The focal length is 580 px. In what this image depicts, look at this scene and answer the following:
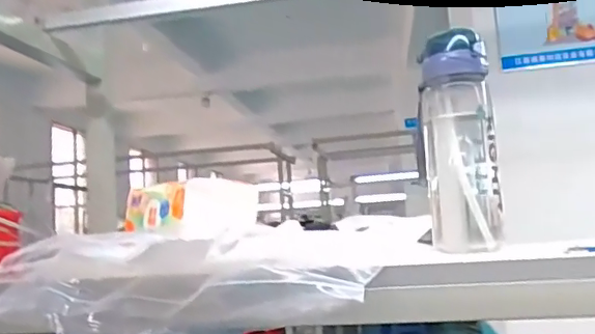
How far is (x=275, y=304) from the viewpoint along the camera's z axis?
448 mm

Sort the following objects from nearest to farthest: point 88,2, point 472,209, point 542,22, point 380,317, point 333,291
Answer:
1. point 333,291
2. point 380,317
3. point 472,209
4. point 88,2
5. point 542,22

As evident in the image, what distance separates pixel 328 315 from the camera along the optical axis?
460 millimetres

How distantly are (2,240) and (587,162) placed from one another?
5.647ft

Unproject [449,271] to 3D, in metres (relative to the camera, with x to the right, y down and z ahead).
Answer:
(0.133, 0.091, 0.508)

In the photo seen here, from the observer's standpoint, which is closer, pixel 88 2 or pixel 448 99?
pixel 448 99

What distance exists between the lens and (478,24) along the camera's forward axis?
6.199ft

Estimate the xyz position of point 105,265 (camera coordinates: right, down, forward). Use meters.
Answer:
(-0.177, 0.090, 0.533)

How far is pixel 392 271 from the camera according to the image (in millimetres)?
497

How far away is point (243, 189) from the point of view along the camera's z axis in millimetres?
611

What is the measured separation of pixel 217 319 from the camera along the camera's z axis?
0.476m

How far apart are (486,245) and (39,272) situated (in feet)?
1.422

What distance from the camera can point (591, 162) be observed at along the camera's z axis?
73.69 inches

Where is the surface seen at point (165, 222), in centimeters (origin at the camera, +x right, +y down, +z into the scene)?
(-13.3, 5.6, 58.5)

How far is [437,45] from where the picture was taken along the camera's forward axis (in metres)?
0.632

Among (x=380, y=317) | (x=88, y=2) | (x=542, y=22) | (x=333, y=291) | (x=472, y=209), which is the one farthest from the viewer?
(x=542, y=22)

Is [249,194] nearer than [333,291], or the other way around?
[333,291]

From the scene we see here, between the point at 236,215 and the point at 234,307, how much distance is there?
0.148 meters

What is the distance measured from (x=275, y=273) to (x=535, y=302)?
0.816ft

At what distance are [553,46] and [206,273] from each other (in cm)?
170.0

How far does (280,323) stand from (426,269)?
0.137 meters

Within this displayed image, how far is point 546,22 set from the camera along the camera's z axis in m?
1.841

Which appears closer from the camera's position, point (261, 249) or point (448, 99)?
point (261, 249)
